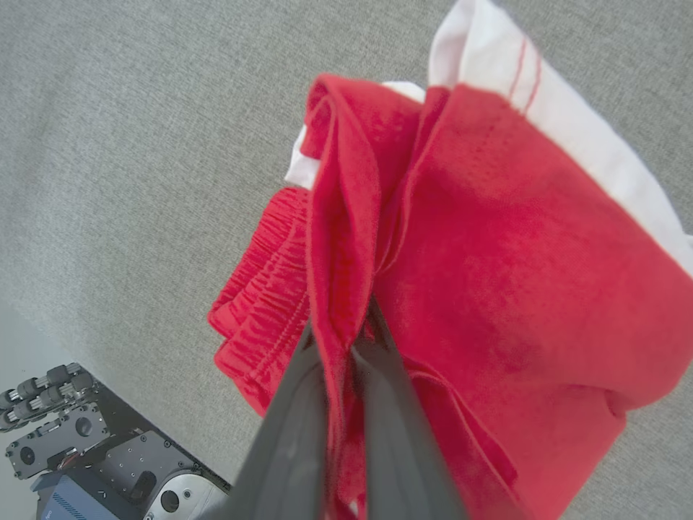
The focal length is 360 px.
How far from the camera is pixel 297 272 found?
127mm

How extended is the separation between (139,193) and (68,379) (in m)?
0.355

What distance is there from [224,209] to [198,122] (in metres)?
0.044

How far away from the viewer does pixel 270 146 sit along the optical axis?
162 mm

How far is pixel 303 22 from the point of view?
15.7 centimetres

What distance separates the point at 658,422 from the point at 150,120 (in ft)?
0.871

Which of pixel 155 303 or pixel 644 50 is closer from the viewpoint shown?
pixel 644 50

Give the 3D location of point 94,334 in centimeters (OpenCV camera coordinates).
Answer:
(-14.6, 4.3, 20.6)

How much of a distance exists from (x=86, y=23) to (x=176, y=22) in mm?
55

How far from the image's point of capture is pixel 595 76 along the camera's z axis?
0.137 metres

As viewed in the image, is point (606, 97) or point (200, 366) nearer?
point (606, 97)

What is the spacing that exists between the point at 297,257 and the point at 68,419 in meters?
0.455

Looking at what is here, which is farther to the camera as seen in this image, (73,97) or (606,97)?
(73,97)

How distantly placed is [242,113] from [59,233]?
0.128m

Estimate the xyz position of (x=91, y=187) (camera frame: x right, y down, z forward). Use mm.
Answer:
(-134, -38, 188)

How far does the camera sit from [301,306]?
0.127 metres

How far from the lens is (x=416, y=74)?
0.487 ft

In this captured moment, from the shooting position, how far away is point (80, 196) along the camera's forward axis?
19.0 centimetres

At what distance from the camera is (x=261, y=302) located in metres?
0.129

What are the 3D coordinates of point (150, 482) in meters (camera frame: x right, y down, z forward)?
(-0.238, 0.271, 0.429)

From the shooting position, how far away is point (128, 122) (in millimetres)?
178
